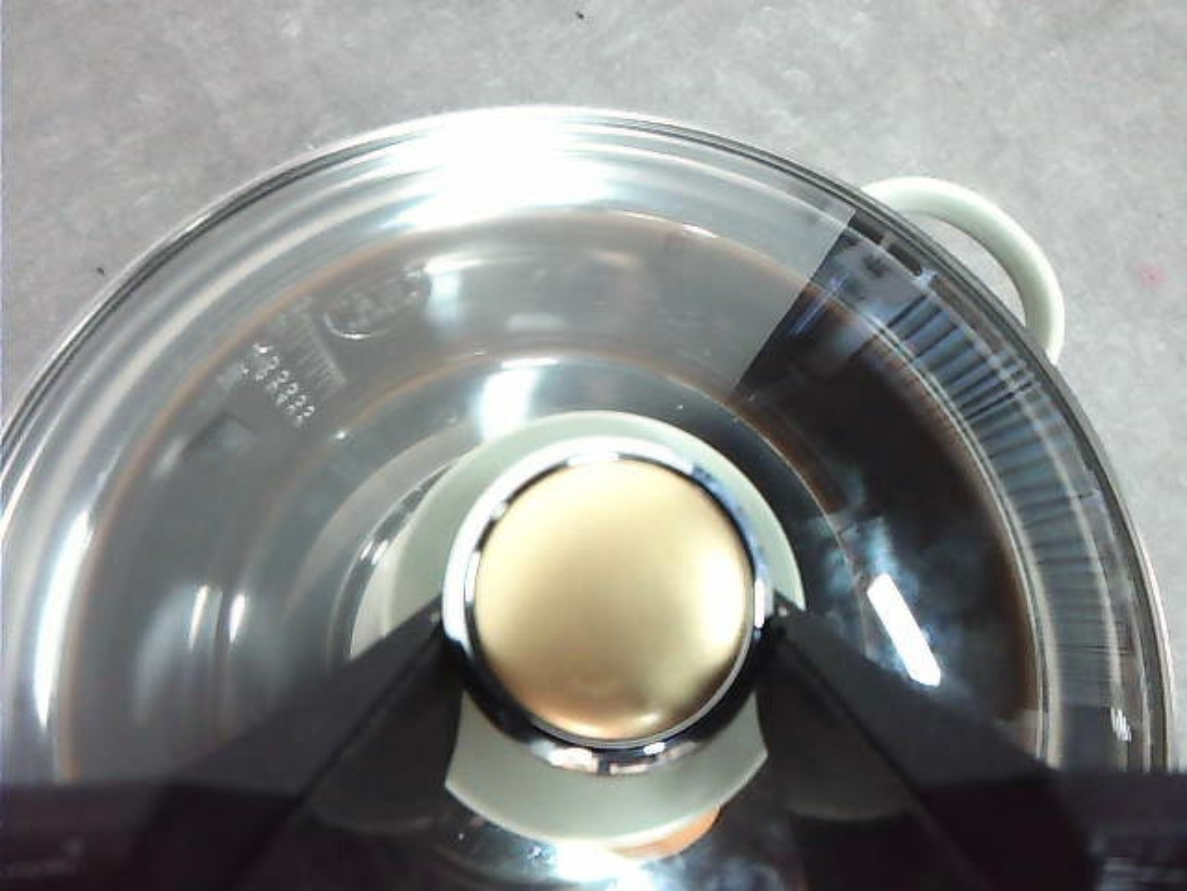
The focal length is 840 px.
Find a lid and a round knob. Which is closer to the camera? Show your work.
Lid: pixel (262, 446), depth ~ 18.3 cm
Round knob: pixel (616, 580), depth ~ 11.1 cm
Compare the depths: 11.1 < 18.3
Closer to the camera: round knob
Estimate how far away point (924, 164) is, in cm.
37.4
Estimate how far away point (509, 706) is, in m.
0.11
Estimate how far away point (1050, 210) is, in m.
0.37
